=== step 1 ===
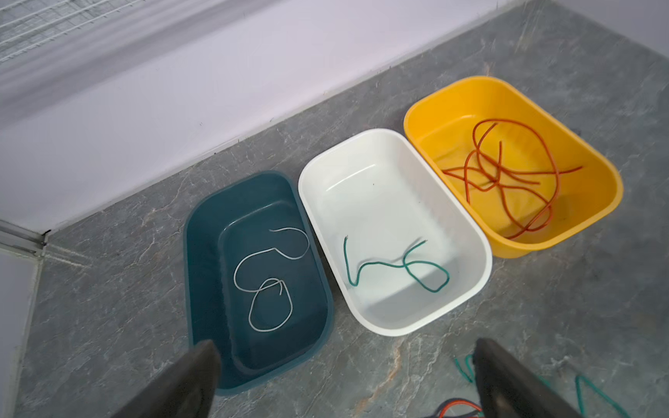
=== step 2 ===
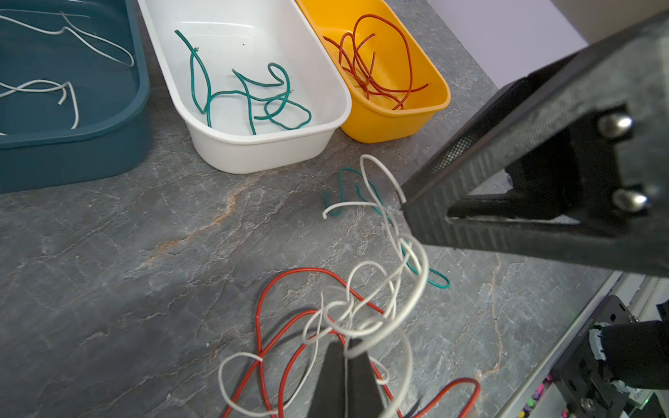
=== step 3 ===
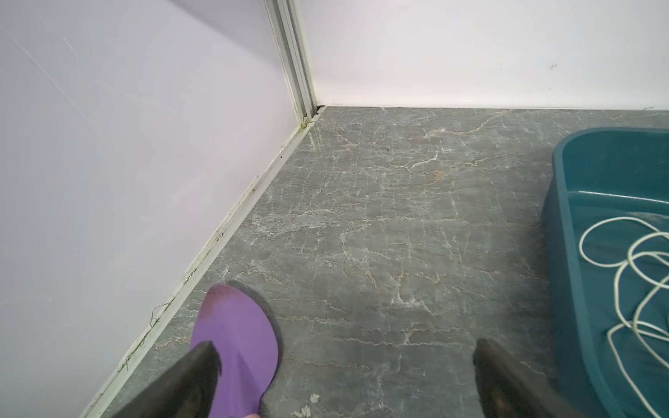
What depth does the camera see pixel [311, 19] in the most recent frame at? About 43.7cm.
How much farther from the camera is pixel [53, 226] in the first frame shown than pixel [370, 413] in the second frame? 47.3cm.
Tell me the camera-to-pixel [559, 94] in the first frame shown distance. About 42.1cm.
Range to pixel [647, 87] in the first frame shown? About 39.6cm.
